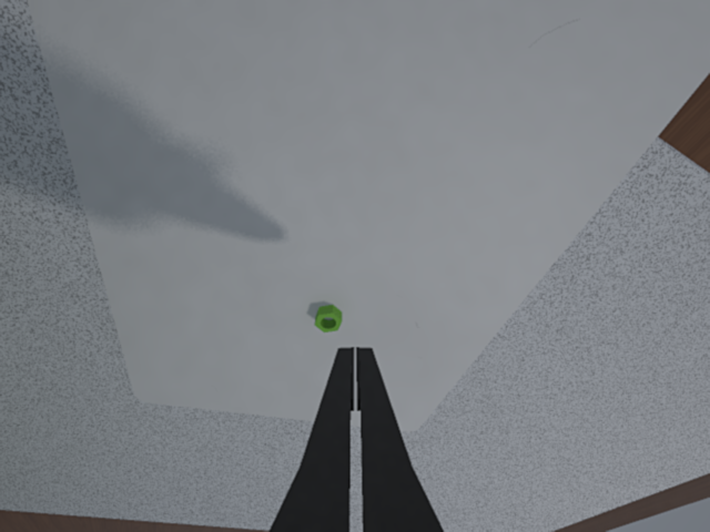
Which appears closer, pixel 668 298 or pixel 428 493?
pixel 668 298

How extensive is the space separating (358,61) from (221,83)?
67 millimetres

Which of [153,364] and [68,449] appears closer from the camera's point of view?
[153,364]

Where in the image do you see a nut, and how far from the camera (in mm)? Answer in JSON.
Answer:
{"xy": [328, 323], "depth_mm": 211}

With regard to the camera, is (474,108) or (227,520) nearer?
(474,108)

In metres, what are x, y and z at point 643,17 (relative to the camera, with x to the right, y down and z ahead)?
(0.132, -0.113, 0.119)

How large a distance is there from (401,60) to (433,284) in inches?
5.47

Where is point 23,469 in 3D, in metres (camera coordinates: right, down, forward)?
(-0.436, 0.268, 0.345)

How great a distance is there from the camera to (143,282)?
188mm

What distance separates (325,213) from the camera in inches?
6.49

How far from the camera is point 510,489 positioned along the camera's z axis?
1.456 ft

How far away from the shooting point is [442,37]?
4.75 inches

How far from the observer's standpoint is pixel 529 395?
0.949 feet

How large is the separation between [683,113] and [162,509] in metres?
1.526

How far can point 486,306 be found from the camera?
8.35 inches

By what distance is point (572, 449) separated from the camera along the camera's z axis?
368mm

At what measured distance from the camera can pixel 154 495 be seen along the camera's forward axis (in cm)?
40.8

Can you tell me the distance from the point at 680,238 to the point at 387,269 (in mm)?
210
